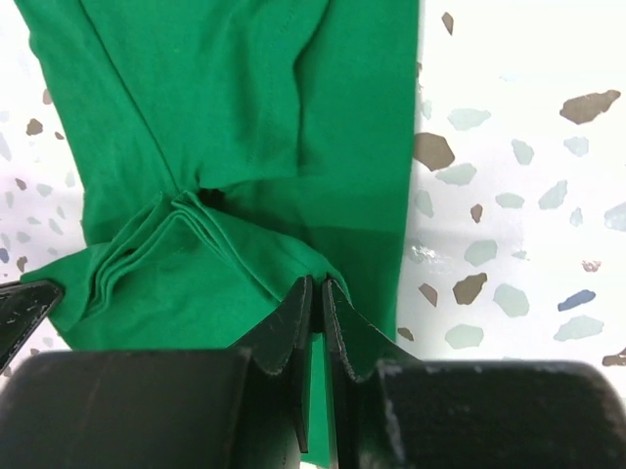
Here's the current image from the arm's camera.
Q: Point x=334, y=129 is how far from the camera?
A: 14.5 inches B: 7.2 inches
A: B
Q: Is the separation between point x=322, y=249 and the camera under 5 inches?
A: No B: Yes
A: A
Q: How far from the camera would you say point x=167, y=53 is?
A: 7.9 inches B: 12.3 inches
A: A
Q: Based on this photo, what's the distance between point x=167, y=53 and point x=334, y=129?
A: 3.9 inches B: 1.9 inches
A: A
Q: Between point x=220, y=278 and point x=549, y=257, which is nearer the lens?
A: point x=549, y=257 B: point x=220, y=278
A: A
